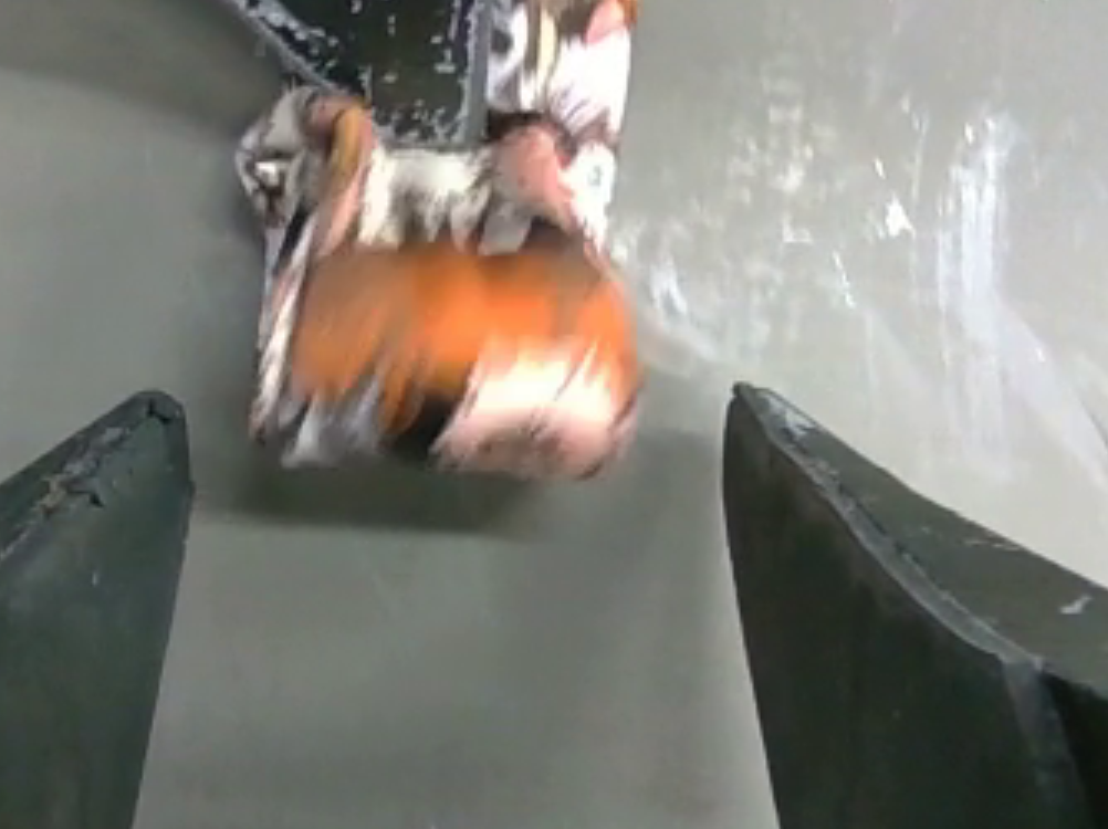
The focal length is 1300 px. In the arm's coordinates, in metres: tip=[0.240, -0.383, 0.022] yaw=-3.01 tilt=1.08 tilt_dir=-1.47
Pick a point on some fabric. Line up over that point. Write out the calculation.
Fabric: pixel (442, 303)
Spot straight below the gripper: (449, 424)
Gap right in the picture ≈ -0.002 m
Gap up in the picture ≈ 0.011 m
Picture right, in the arm's axes = (cos(yaw), sin(yaw)) = (cos(-3.01), sin(-3.01)) = (-0.991, -0.131)
Picture up, in the arm's axes = (-sin(yaw), cos(yaw)) = (0.131, -0.991)
Move = gap right · picture right + gap up · picture up = -0.002 · (-0.991, -0.131) + 0.011 · (0.131, -0.991) = (0.003, -0.011) m
New position = tip + move = (0.240, -0.383) + (0.003, -0.011) = (0.243, -0.394) m
Distance to move = √(0.003² + (-0.011)²) = 0.011 m
Lined up before the move (within 0.02 m)? 0.011 < 0.02, so yes
